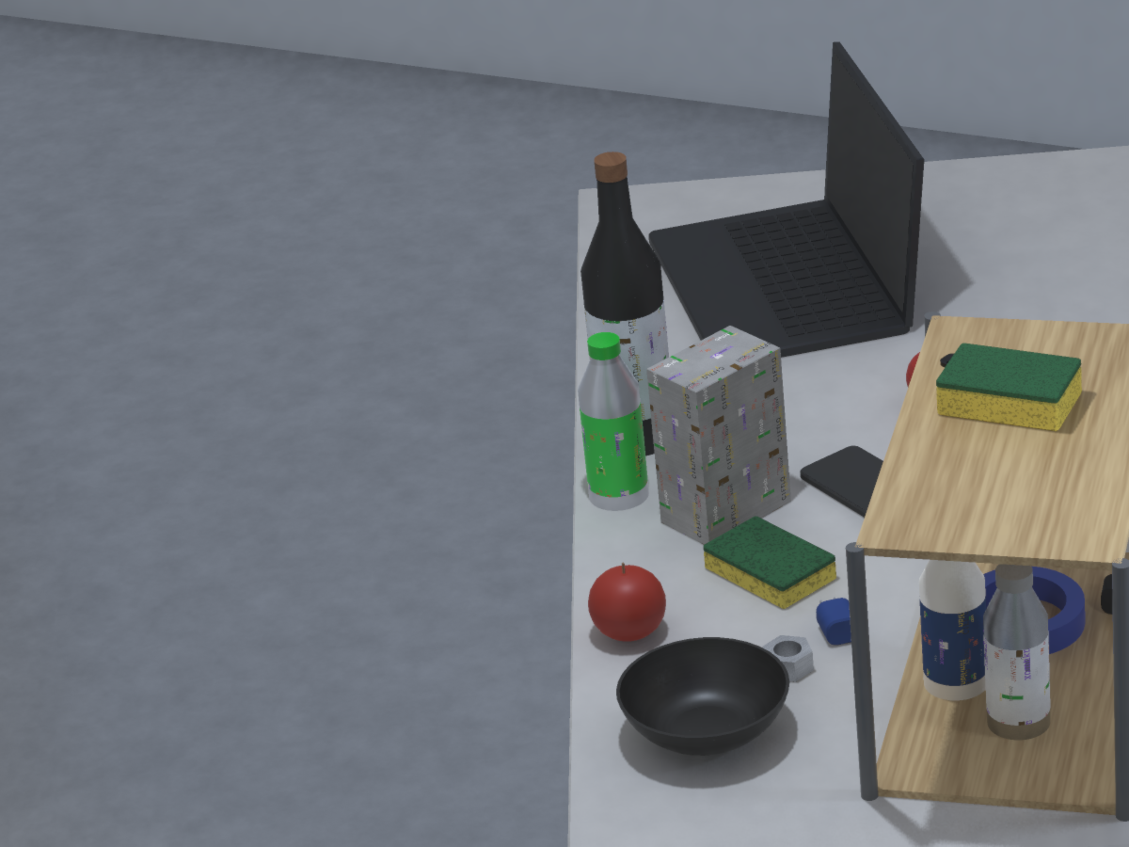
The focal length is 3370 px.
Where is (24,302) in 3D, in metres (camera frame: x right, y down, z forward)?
(-0.914, -0.205, 5.716)

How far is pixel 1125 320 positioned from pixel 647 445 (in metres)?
0.52

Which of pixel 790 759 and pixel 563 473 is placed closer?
pixel 790 759

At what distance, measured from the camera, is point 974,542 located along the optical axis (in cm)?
262.1

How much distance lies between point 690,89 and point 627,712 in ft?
11.32

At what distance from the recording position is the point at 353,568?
4895 millimetres

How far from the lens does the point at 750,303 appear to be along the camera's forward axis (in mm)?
3466

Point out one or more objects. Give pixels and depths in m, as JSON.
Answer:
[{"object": "plug", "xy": [834, 620], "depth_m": 2.929}, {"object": "box", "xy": [719, 434], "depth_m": 3.052}]

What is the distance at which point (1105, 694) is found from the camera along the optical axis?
283.0cm

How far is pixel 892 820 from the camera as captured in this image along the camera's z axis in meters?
2.72

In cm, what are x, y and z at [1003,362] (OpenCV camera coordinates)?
(36.3, -5.0, 279.0)

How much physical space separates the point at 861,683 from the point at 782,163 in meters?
3.28

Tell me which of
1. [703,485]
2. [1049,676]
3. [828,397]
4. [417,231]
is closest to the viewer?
[1049,676]

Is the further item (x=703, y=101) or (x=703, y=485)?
(x=703, y=101)

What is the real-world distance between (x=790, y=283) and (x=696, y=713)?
748mm

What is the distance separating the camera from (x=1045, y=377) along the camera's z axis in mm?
2762

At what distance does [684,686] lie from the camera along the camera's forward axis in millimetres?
2887

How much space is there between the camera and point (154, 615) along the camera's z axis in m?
4.84
